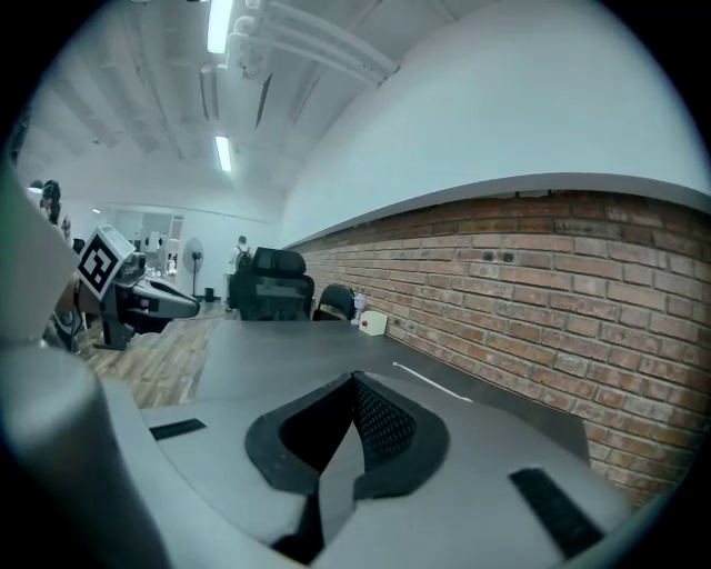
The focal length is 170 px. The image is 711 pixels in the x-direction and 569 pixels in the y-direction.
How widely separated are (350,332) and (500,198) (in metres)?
0.91

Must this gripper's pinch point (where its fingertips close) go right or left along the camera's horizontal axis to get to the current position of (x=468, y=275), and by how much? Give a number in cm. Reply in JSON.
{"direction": "right", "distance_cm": 44.3}

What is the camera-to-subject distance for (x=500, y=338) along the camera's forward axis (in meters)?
0.47

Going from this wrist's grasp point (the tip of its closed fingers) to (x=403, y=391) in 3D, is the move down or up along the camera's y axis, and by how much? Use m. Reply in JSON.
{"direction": "down", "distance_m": 0.233}

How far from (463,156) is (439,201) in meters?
0.21

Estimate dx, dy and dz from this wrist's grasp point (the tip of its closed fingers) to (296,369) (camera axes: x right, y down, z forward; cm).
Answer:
(-17.9, 19.2, 36.5)

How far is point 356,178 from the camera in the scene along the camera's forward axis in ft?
3.53

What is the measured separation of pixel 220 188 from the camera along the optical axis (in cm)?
281.3

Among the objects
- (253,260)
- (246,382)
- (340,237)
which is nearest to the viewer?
(246,382)

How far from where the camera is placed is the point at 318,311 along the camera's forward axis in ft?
4.57

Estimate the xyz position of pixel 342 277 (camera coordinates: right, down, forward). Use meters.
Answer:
(-0.115, -0.101, 1.352)

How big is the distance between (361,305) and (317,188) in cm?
155.1

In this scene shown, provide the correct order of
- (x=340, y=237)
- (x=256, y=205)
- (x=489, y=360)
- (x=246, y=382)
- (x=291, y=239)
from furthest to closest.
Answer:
(x=256, y=205) > (x=291, y=239) > (x=340, y=237) > (x=489, y=360) > (x=246, y=382)

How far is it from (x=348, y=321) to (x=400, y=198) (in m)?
0.77

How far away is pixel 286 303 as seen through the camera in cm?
100.4

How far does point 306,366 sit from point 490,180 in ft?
2.78

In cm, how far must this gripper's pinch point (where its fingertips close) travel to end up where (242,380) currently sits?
43.3

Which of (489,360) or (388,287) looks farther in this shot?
(388,287)

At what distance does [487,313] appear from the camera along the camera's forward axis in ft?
1.70

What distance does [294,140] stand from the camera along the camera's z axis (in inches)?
83.40

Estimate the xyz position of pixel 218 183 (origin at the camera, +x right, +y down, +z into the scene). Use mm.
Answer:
(-3117, -2384, 2767)

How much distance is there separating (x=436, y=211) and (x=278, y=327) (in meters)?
0.95

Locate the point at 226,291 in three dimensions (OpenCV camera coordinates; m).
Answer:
(-2.920, 0.043, 3.203)

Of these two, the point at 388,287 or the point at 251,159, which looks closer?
the point at 388,287

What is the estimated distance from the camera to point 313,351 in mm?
603

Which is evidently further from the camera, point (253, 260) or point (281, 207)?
point (281, 207)

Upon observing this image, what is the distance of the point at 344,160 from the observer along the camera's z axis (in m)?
1.26
